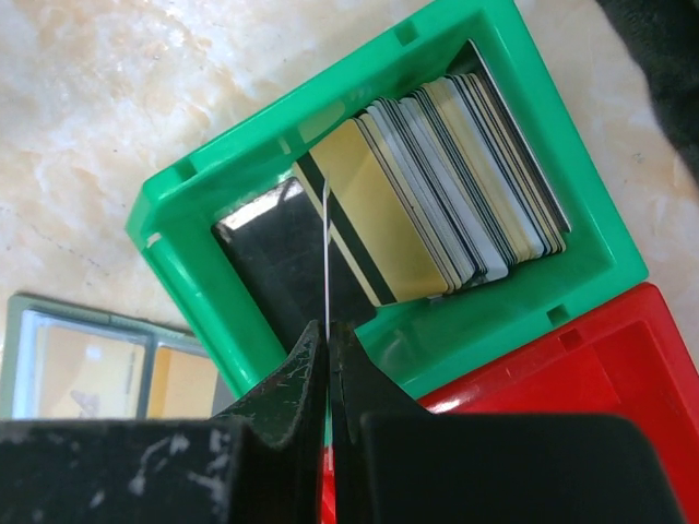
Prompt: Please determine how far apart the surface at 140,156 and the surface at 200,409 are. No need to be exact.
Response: 14 cm

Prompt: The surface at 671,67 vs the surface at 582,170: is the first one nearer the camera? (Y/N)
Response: N

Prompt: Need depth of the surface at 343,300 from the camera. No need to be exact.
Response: 25 cm

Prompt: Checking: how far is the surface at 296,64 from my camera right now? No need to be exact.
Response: 23 cm

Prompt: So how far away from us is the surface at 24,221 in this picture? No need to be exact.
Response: 25 cm

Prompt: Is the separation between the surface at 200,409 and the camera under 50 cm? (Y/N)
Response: Y

